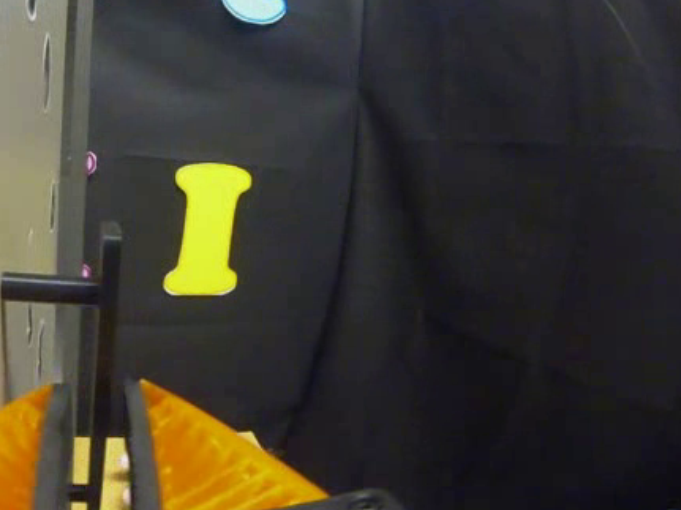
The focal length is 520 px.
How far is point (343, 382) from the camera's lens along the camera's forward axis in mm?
1178

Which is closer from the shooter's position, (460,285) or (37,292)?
(37,292)

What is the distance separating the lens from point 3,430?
9.6 centimetres

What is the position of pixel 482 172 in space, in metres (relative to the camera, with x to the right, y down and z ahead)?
(0.252, -0.138, 0.846)

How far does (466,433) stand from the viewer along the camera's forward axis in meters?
0.845

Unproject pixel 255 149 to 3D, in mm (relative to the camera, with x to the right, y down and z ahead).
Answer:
(-167, -237, 982)

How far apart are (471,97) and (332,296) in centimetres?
61.0

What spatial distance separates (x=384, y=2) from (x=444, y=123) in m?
0.352

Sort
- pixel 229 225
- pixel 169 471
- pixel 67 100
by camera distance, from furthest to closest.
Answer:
1. pixel 229 225
2. pixel 67 100
3. pixel 169 471

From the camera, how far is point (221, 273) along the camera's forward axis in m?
1.025

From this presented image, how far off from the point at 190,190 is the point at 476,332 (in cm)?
61.0

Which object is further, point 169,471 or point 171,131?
point 171,131

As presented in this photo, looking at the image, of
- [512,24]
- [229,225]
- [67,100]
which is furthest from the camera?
[229,225]

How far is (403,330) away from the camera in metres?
1.024

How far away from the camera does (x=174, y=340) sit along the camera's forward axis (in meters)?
1.015

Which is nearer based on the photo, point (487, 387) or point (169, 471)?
point (169, 471)

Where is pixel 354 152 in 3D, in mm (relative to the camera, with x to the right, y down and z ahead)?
(38, -255, 1145)

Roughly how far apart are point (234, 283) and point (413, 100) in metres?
0.552

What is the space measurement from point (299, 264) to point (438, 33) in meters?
0.609

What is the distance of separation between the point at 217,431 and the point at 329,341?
1143 millimetres

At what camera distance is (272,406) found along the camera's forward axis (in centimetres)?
124.0

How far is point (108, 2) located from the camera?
0.723 meters

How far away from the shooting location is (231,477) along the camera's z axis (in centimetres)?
9.5
